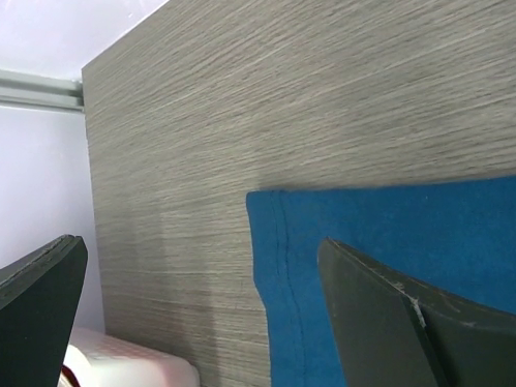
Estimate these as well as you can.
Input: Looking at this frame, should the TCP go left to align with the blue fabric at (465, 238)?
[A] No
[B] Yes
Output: A
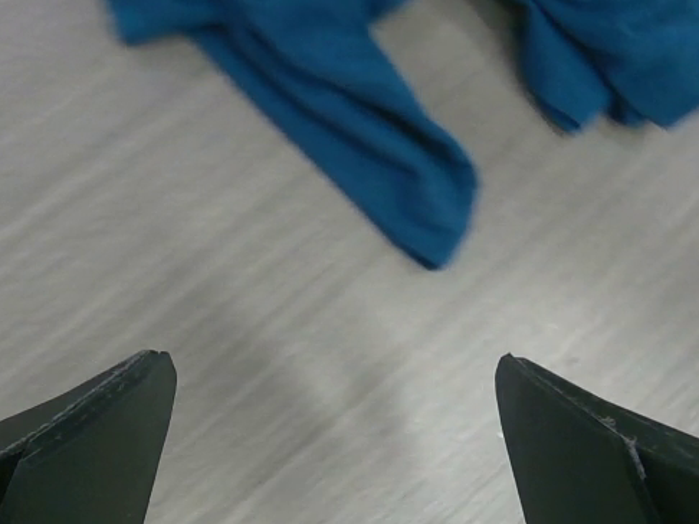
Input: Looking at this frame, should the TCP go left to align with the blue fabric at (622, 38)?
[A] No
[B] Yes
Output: A
